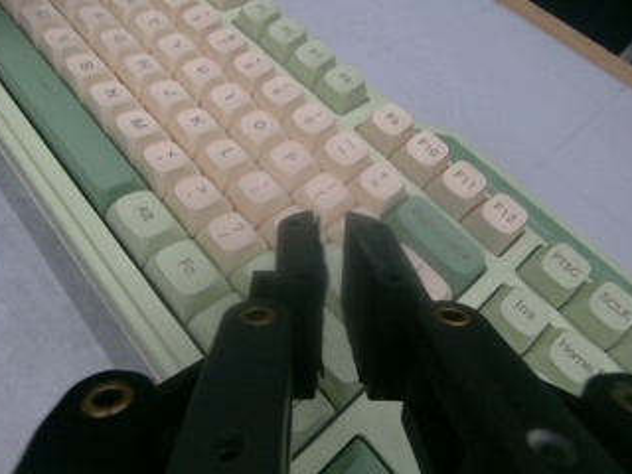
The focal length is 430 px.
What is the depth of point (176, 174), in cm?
14.7
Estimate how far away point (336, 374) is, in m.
0.12
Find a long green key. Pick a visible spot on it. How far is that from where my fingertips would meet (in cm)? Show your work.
Where the fingertips would meet: pixel (329, 262), depth ≈ 11.2 cm
Long green key: pixel (435, 241), depth ≈ 14.7 cm
Forward = object depth − fingertip depth = 14.7 − 11.2 = 3.5 cm
Right of the fingertips ≈ 3.9 cm
Down from the fingertips ≈ -0.5 cm
Straight-line distance = √(forward² + right² + down²) = √(3.5² + 3.9² + (-0.5)²) = 5.3 cm
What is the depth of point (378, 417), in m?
0.12
